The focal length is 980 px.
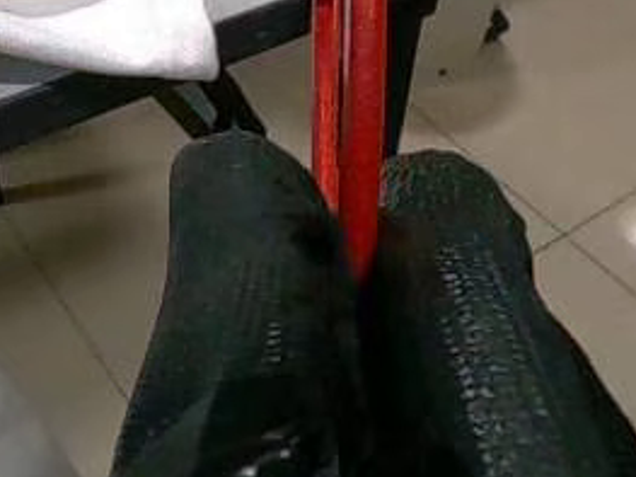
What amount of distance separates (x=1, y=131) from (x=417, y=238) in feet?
0.544

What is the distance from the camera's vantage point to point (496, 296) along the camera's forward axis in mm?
71

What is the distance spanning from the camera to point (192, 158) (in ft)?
0.286

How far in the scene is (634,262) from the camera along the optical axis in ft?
3.907

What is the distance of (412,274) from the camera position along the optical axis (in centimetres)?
7.4

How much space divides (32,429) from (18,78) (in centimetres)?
10.5

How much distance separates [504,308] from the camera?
2.74 inches

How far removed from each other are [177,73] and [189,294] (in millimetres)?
169

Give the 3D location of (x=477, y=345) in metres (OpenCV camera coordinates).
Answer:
(0.010, 0.007, 0.067)

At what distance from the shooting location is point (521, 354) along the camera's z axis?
6.6 centimetres

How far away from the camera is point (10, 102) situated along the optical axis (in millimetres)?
217

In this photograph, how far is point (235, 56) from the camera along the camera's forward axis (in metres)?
0.258

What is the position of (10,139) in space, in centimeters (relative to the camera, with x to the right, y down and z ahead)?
(-7.3, -2.3, 22.4)

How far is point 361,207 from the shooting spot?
0.082m

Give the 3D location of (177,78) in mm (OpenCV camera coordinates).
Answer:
(-35, -39, 237)
